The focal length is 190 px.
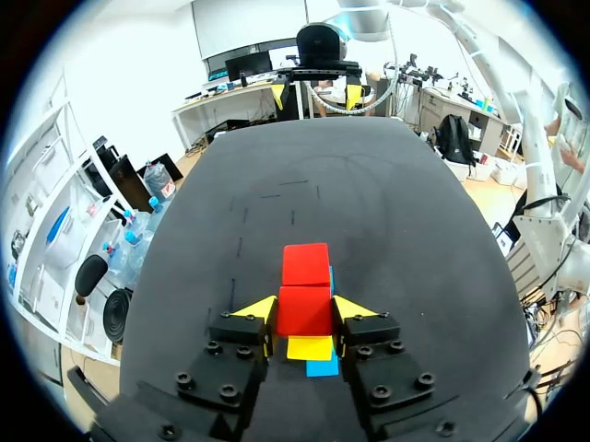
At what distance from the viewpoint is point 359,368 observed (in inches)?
2.06

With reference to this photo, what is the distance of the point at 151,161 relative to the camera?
1.443 m

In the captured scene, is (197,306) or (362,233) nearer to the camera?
(197,306)

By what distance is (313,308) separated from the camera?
0.336ft

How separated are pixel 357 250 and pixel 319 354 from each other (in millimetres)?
174

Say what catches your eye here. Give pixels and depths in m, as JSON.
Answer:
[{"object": "red cube", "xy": [304, 320], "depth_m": 0.099}]

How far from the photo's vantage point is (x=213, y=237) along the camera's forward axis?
30.6cm

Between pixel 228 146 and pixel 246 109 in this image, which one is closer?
pixel 228 146

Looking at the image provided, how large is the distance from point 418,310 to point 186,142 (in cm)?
310.6

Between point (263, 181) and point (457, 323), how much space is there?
422 mm

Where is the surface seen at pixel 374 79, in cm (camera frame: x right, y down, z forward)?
(88.8, -182.9, 181.1)

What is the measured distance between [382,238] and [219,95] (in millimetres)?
2476

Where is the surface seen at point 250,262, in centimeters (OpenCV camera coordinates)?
(-7.7, 5.4, 26.8)

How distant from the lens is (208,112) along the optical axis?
8.386 feet

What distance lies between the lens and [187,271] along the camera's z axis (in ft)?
0.870

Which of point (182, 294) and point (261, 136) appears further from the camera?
point (261, 136)

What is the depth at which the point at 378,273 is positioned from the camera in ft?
0.782

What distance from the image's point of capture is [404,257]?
247mm
